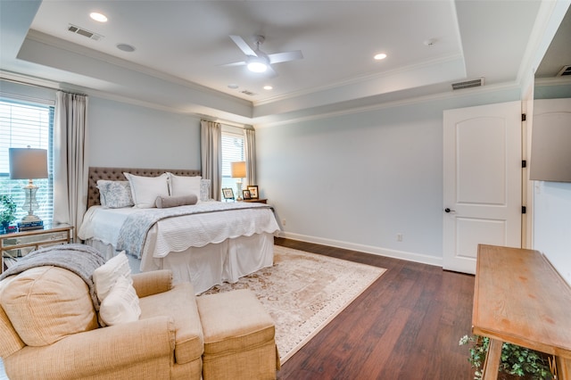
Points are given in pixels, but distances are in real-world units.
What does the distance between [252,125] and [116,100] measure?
8.99 ft

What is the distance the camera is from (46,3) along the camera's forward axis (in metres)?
2.29

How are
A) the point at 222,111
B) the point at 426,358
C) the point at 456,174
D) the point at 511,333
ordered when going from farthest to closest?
1. the point at 222,111
2. the point at 456,174
3. the point at 426,358
4. the point at 511,333

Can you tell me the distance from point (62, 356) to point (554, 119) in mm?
2710

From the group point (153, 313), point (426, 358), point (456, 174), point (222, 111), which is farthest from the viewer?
point (222, 111)

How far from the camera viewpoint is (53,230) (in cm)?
300

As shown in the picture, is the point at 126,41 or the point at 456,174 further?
the point at 456,174

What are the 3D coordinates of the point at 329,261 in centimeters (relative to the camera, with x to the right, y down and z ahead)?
(69, 112, 404)

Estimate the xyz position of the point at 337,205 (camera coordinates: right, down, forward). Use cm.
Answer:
(98, 29, 489)

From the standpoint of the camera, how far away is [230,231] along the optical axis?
318cm

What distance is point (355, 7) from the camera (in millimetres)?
2340

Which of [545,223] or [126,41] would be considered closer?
[545,223]

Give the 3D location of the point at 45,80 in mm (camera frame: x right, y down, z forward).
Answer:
(-3043, -1388, 3297)

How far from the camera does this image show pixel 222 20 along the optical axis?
2.52 m

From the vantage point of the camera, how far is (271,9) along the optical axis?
7.76ft

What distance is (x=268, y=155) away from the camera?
592cm

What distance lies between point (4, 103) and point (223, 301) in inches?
146

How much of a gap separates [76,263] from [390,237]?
4.11m

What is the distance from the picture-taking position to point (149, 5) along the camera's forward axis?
2316 mm

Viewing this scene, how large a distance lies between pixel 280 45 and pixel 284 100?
179 cm

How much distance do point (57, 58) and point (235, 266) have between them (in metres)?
3.16

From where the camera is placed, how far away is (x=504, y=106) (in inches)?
126

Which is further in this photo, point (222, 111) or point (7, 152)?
point (222, 111)
